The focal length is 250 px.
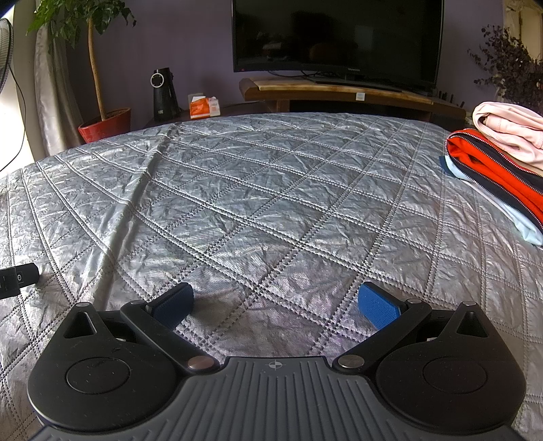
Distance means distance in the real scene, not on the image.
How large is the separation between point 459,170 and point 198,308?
0.345m

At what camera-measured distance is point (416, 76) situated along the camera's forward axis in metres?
1.009

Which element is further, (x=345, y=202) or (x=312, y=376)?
(x=345, y=202)

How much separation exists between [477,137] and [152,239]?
35.7cm

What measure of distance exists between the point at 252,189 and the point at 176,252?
0.345ft

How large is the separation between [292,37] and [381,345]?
1.147 metres

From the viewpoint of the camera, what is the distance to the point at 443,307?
143 millimetres

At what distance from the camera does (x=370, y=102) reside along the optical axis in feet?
3.076

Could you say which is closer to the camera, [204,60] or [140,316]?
[140,316]

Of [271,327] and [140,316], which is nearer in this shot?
[140,316]

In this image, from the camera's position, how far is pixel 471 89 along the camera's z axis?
1.260 metres

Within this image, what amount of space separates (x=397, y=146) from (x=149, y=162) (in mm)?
386

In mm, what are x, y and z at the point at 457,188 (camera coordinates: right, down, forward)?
(243, -56, 274)

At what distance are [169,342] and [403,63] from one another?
1419 mm

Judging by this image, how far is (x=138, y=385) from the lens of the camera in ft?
0.144

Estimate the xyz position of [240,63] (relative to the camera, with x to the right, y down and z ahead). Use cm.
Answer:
(-14.7, -69.1, 88.4)

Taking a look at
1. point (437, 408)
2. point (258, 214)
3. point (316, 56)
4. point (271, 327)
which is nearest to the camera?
point (437, 408)

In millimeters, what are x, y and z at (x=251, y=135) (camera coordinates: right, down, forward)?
(-40, -151, 386)

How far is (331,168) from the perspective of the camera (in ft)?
0.975

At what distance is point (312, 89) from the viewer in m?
0.865

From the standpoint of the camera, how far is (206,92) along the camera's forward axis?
1.178 meters

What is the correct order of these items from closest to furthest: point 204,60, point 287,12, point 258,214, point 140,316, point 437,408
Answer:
point 437,408 < point 140,316 < point 258,214 < point 287,12 < point 204,60

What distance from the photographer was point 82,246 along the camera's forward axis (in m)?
0.189
